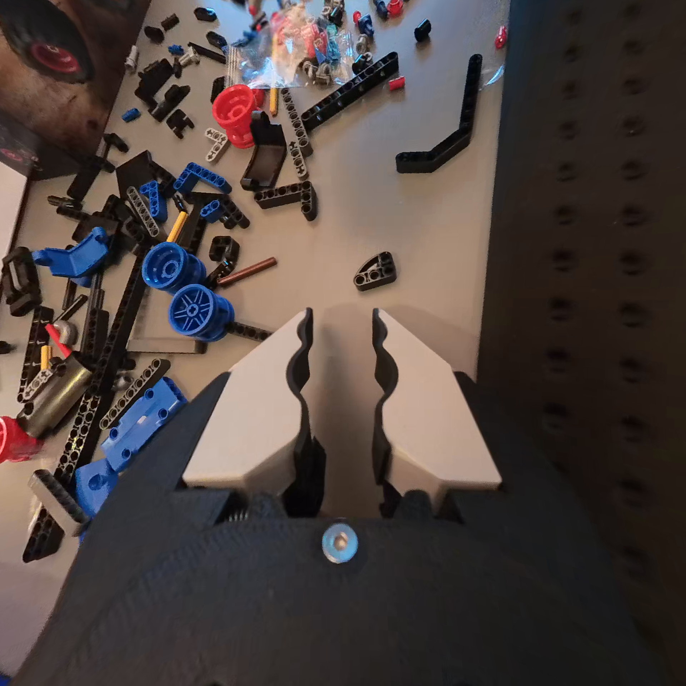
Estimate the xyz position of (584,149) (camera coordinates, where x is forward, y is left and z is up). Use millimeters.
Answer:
(129, -108, 87)

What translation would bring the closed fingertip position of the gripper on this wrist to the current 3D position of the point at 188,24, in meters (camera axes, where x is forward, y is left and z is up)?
(0.101, 0.136, 0.264)

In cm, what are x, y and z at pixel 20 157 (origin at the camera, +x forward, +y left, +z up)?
(23.3, 26.2, 15.0)

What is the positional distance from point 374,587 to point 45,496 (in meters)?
0.220

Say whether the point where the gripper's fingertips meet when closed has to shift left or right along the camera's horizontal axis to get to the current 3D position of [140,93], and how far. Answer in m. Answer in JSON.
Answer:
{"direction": "left", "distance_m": 0.167}

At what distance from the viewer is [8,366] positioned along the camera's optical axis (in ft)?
0.720

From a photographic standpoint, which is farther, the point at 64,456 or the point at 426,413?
the point at 64,456

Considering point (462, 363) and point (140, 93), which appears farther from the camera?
point (140, 93)

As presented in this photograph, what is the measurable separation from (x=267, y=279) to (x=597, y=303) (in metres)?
0.164

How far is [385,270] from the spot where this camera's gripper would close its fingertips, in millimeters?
32

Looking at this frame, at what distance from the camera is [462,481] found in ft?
0.204

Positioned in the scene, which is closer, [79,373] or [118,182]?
[79,373]

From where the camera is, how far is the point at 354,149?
184mm

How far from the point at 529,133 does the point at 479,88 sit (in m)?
0.059

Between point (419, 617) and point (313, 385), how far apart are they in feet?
0.396

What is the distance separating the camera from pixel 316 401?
15.6 centimetres

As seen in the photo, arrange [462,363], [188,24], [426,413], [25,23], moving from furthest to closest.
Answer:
[188,24] > [25,23] > [462,363] > [426,413]

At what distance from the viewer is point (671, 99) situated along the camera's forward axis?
0.124 m

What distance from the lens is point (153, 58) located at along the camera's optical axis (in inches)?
10.04

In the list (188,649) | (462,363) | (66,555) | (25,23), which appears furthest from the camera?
(25,23)

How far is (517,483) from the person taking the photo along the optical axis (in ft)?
0.203

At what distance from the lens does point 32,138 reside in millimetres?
214

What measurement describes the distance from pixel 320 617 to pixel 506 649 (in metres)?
0.025

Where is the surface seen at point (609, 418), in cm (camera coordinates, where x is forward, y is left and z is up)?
(10.6, -9.9, -2.8)

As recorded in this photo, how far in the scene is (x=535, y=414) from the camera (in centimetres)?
11.3

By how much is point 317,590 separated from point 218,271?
177 millimetres

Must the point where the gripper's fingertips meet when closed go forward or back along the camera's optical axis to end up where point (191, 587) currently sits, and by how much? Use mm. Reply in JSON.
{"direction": "back", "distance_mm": 108}
